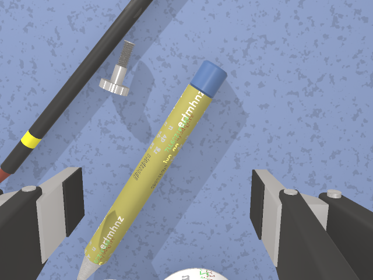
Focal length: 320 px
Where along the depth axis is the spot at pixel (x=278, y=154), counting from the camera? 17.0 centimetres
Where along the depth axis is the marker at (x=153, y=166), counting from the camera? 15.7 centimetres
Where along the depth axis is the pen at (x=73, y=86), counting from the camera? 15.6 centimetres
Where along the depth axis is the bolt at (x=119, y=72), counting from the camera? 15.2 centimetres
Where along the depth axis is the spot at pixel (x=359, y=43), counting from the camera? 15.9 centimetres
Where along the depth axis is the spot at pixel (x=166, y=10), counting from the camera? 15.7 centimetres
